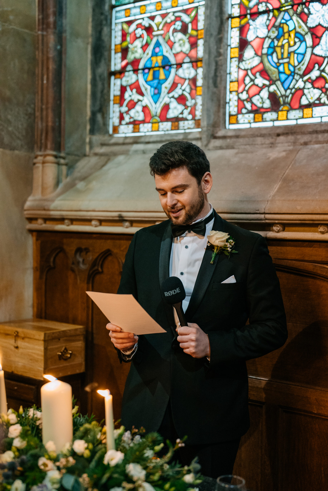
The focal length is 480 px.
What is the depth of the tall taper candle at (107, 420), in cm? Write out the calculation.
Endpoints: (103, 390), (113, 449)
Real size ≈ 12.7 cm
Apparent size = √((113 - 103)² + (449 - 390)²) = 60 px
Depth = focal length × real size / apparent size = 480 × 12.7 / 60 = 101.6 cm
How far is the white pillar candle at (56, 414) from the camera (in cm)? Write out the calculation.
Endpoints: (55, 378), (57, 452)
Real size ≈ 15.6 cm
Apparent size = √((57 - 55)² + (452 - 378)²) = 74 px
Depth = focal length × real size / apparent size = 480 × 15.6 / 74 = 101.2 cm
